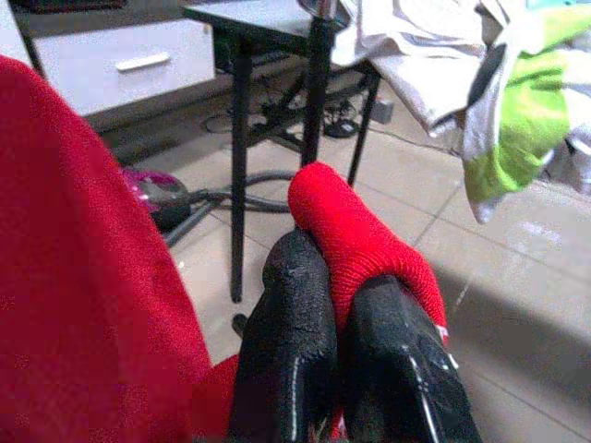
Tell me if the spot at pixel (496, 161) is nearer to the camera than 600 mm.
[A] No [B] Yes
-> B
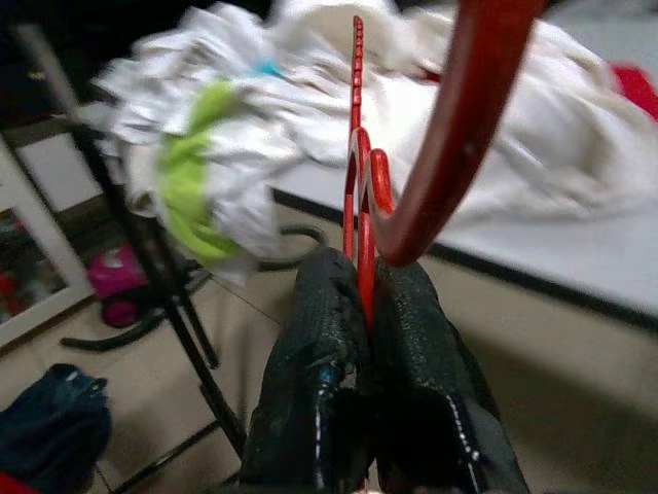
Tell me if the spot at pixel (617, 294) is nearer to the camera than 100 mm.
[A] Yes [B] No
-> B
